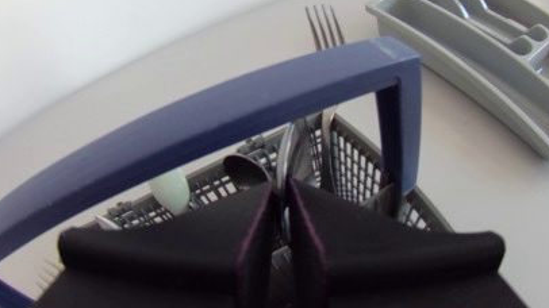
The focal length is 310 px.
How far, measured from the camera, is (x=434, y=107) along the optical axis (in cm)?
33.2

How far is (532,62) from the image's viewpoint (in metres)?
0.28

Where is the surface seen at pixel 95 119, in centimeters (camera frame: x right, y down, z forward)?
(-31.7, -5.0, 47.5)

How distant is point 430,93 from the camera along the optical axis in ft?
1.14

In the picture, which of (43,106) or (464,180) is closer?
(464,180)

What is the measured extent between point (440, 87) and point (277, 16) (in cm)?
34.9

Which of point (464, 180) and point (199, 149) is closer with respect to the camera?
point (199, 149)

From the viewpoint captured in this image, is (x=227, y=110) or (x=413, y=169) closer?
(x=227, y=110)

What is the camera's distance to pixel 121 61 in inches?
22.81

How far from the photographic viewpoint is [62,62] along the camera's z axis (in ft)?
1.71

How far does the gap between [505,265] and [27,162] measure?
0.71m

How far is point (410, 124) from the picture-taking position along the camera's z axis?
0.342 ft

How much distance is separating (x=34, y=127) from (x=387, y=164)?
0.69 metres

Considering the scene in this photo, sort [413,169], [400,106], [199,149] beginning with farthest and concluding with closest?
[413,169] > [400,106] > [199,149]

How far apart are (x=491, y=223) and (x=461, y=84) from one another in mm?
181

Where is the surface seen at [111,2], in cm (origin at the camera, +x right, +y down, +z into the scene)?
(-32.6, -28.6, 48.7)

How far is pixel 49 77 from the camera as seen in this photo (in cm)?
52.5

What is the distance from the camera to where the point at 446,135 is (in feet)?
1.00

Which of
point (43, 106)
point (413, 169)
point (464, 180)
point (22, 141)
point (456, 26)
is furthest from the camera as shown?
point (43, 106)

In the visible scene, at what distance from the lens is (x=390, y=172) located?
13.4cm

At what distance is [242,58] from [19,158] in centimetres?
49.7

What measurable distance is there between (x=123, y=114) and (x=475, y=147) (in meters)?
0.51

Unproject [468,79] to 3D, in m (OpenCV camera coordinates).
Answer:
(0.224, -0.079, 0.295)
